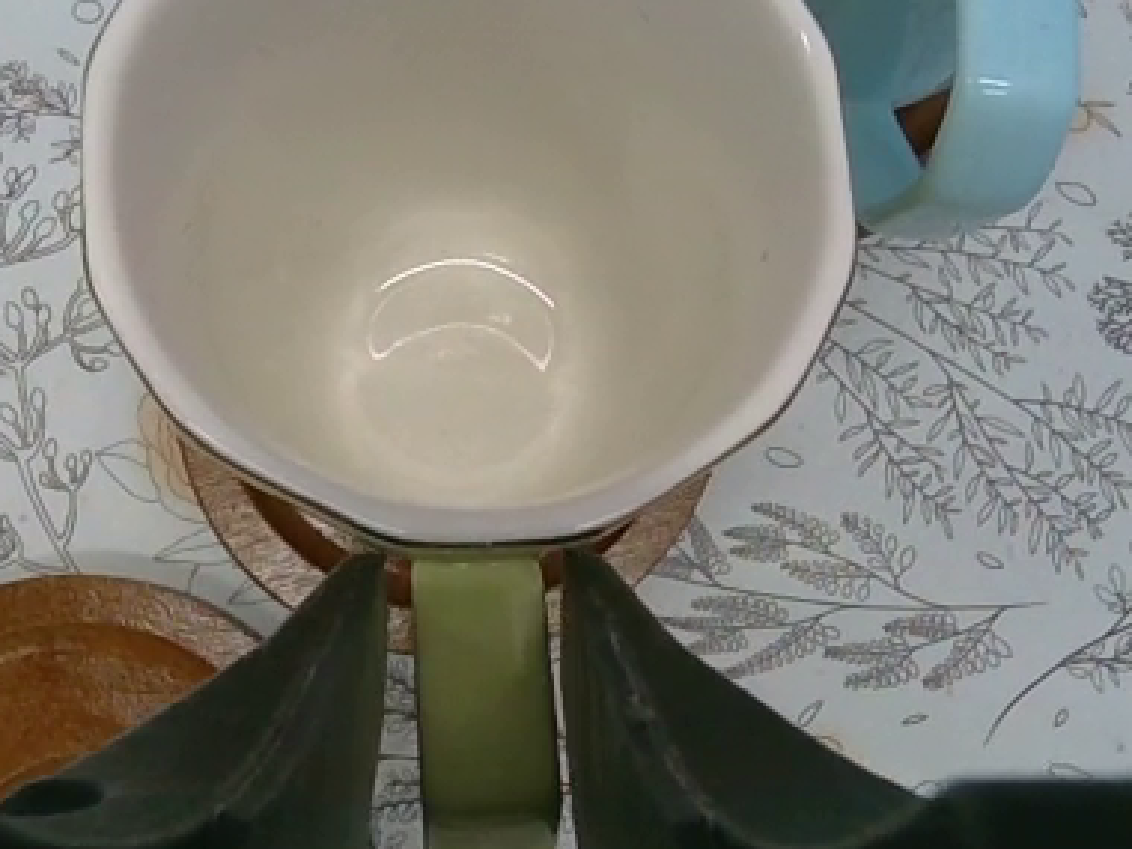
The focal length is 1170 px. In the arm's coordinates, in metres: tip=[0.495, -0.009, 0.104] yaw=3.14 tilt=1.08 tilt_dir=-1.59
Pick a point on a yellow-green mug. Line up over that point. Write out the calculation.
Yellow-green mug: at (472, 207)
Going straight down, the gripper lands at: (472, 580)
Offset right in the picture ≈ 0.000 m
Offset up in the picture ≈ 0.054 m
Picture right, in the arm's axes = (cos(yaw), sin(yaw)) = (cos(3.14), sin(3.14)) = (-1.000, 0.002)
Picture up, in the arm's axes = (-sin(yaw), cos(yaw)) = (-0.002, -1.000)
Move = offset right * picture right + offset up * picture up = 0.000 * (-1.000, 0.002) + 0.054 * (-0.002, -1.000) = (0.000, -0.054) m
New position = tip + move = (0.495, -0.009) + (0.000, -0.054) = (0.495, -0.063) m
Distance to move = sqrt(0.000^2 + (-0.054)^2) = 0.054 m
Lined up already (within 0.02 m)? 0.054 >= 0.02, so no
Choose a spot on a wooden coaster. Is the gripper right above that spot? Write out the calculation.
Wooden coaster: at (1, 686)
Going straight down, the gripper lands at: (472, 580)
Offset right in the picture ≈ -0.088 m
Offset up in the picture ≈ -0.013 m
Picture right, in the arm's axes = (cos(yaw), sin(yaw)) = (cos(3.14), sin(3.14)) = (-1.000, 0.002)
Picture up, in the arm's axes = (-sin(yaw), cos(yaw)) = (-0.002, -1.000)
Move = offset right * picture right + offset up * picture up = -0.088 * (-1.000, 0.002) + (-0.013) * (-0.002, -1.000) = (0.088, 0.013) m
New position = tip + move = (0.495, -0.009) + (0.088, 0.013) = (0.583, 0.004) m
Distance to move = sqrt(0.088^2 + 0.013^2) = 0.089 m
Lined up (within 0.02 m)? 0.089 >= 0.02, so no
